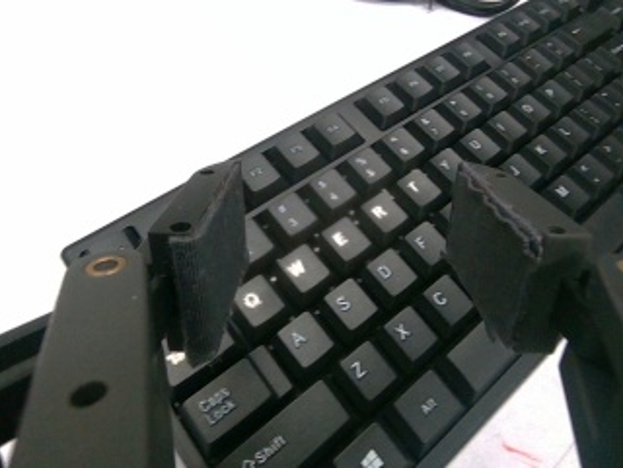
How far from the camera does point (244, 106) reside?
0.661ft

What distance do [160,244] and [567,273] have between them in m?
0.07

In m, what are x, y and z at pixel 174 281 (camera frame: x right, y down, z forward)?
(-0.026, 0.009, 0.079)

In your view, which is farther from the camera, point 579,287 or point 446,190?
point 446,190

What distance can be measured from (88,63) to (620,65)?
0.27 metres

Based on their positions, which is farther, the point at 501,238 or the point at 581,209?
the point at 581,209

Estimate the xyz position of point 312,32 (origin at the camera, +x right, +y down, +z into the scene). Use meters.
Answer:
(0.001, -0.112, 0.234)

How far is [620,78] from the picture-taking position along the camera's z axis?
8.12 inches

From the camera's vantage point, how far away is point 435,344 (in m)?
0.14

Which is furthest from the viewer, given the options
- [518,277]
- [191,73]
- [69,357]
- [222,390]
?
[191,73]

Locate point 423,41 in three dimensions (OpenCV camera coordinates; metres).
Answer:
(0.064, -0.110, 0.240)

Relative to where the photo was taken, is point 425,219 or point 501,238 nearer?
point 501,238

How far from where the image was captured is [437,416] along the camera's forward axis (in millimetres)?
125

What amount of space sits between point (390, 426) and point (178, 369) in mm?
65

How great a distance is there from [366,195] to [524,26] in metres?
0.14

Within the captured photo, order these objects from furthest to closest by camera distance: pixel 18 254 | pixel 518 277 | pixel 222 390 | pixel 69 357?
pixel 18 254 > pixel 222 390 > pixel 518 277 > pixel 69 357

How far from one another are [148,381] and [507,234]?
0.225ft

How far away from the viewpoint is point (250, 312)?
13.3 centimetres

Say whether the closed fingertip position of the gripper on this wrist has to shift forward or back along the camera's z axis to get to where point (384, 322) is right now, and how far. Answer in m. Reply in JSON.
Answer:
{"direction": "forward", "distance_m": 0.033}

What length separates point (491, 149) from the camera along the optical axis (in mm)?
175

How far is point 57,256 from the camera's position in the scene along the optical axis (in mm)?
157

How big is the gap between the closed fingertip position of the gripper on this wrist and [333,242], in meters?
0.04

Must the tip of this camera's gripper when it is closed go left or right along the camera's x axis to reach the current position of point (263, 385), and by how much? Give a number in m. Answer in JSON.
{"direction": "left", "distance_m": 0.021}

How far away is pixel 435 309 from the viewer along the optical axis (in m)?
0.14

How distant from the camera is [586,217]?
0.556 feet

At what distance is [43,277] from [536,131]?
0.688 ft

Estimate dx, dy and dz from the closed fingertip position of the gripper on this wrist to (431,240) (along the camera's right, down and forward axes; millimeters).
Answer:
(36, 7, 44)
